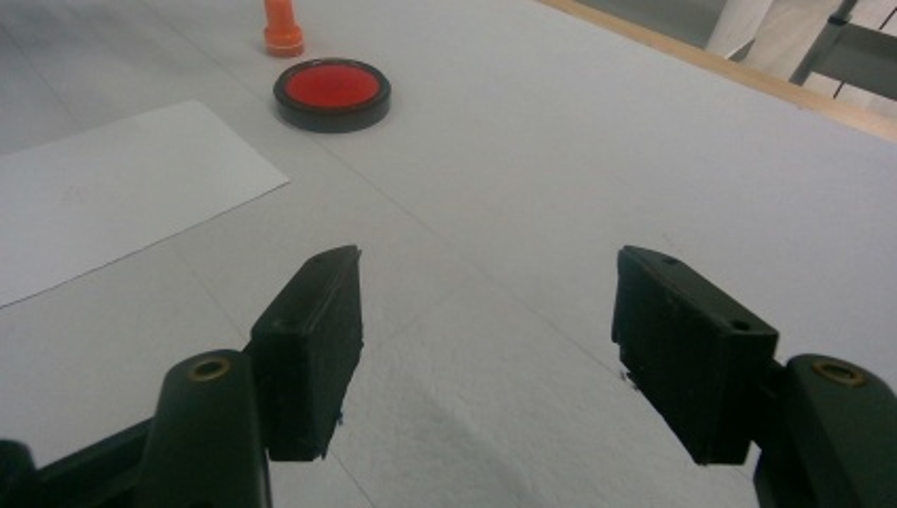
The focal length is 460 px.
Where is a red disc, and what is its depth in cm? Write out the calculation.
Pixel: (331, 85)
Opposite edges: (286, 85), (377, 85)
Apparent size = 377 − 286 = 91 px
Actual size ≈ 5.4 cm
Distance from the camera = focal length × actual size ÷ apparent size = 460 × 5.4 ÷ 91 = 27.3 cm
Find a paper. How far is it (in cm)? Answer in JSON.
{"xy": [104, 191], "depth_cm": 21.5}
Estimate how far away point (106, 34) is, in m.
0.322
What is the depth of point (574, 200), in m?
0.239
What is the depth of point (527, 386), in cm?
16.4
